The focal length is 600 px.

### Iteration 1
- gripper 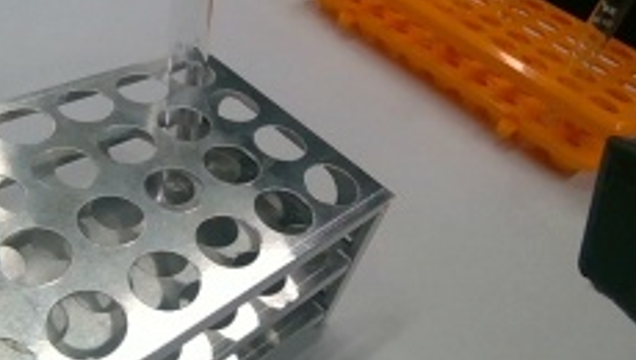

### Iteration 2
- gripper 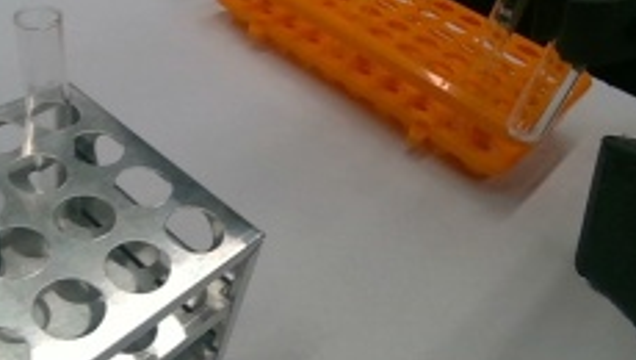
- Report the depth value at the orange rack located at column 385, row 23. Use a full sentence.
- The range from the camera to the orange rack located at column 385, row 23 is 40.0 centimeters.
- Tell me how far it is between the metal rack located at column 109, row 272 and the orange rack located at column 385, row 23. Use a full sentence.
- A string stretched from the metal rack located at column 109, row 272 to the orange rack located at column 385, row 23 would measure 28.7 centimeters.
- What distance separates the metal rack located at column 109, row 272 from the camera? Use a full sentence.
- Judging by eye, the metal rack located at column 109, row 272 is 16.5 centimeters from the camera.
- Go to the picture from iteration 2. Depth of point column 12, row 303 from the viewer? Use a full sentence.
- Measured from the camera, point column 12, row 303 is 14.4 centimeters away.
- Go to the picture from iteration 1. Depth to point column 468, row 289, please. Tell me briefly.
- The camera depth at point column 468, row 289 is 29.5 centimeters.
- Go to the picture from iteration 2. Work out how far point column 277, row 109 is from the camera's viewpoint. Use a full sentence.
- Point column 277, row 109 lies at roughly 37.8 centimeters from the camera.
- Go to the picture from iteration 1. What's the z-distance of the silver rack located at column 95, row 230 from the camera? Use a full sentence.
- The range from the camera to the silver rack located at column 95, row 230 is 15.6 centimeters.
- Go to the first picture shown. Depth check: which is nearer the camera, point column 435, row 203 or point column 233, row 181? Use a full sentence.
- Comparing point column 435, row 203 with point column 233, row 181, the nearer to the camera is point column 233, row 181.
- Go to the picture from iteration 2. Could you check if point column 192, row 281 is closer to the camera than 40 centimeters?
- yep
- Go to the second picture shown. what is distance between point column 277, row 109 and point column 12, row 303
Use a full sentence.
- The direct distance between point column 277, row 109 and point column 12, row 303 works out to 25.1 centimeters.
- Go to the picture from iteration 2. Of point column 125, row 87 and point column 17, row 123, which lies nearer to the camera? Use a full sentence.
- Between point column 125, row 87 and point column 17, row 123, the lens is nearest to point column 17, row 123.
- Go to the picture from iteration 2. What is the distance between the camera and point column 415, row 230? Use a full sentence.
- The camera is separated from point column 415, row 230 by 33.2 centimeters.
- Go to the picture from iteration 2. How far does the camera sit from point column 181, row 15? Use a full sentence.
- Along the camera's viewing axis, point column 181, row 15 is 43.4 centimeters out.
